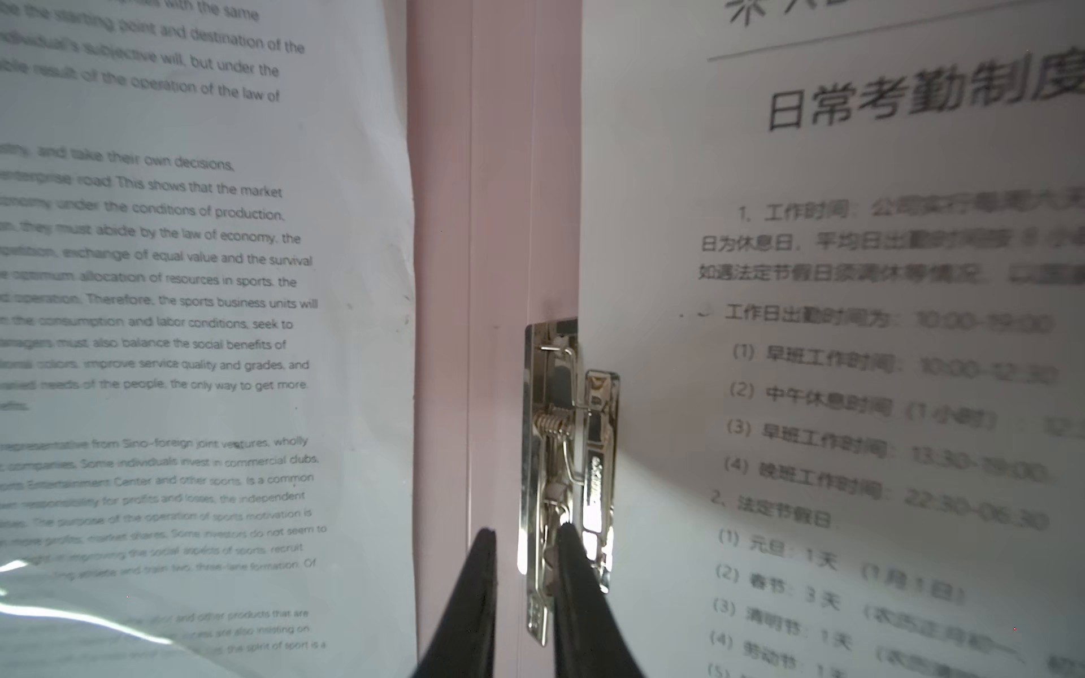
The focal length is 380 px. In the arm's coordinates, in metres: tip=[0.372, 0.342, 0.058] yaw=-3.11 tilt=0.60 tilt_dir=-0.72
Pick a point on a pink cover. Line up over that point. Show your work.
Pink cover: pixel (491, 86)
Going straight down, the gripper lands at: (559, 486)
Gap right in the picture ≈ -0.023 m
Gap up in the picture ≈ 0.124 m
Picture right, in the arm's axes = (cos(yaw), sin(yaw)) = (cos(-3.11), sin(-3.11)) = (-1.000, -0.032)
Picture up, in the arm's axes = (-sin(yaw), cos(yaw)) = (0.032, -1.000)
Move = gap right × picture right + gap up × picture up = -0.023 × (-1.000, -0.032) + 0.124 × (0.032, -1.000) = (0.027, -0.123) m
Goal = tip + move = (0.372, 0.342) + (0.027, -0.123) = (0.399, 0.219) m
Distance to move = √(0.027² + (-0.123)²) = 0.126 m
Lined up before the move (within 0.02 m)? 0.126 ≥ 0.02, so no
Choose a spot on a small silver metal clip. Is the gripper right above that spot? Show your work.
Small silver metal clip: pixel (570, 403)
Going straight down, the gripper lands at: (559, 486)
Gap right in the picture ≈ 0.004 m
Gap up in the picture ≈ 0.026 m
Picture right, in the arm's axes = (cos(yaw), sin(yaw)) = (cos(-3.11), sin(-3.11)) = (-1.000, -0.032)
Picture up, in the arm's axes = (-sin(yaw), cos(yaw)) = (0.032, -1.000)
Move = gap right × picture right + gap up × picture up = 0.004 × (-1.000, -0.032) + 0.026 × (0.032, -1.000) = (-0.003, -0.026) m
Goal = tip + move = (0.372, 0.342) + (-0.003, -0.026) = (0.369, 0.316) m
Distance to move = √((-0.003)² + (-0.026)²) = 0.026 m
Lined up (within 0.02 m)? 0.026 ≥ 0.02, so no
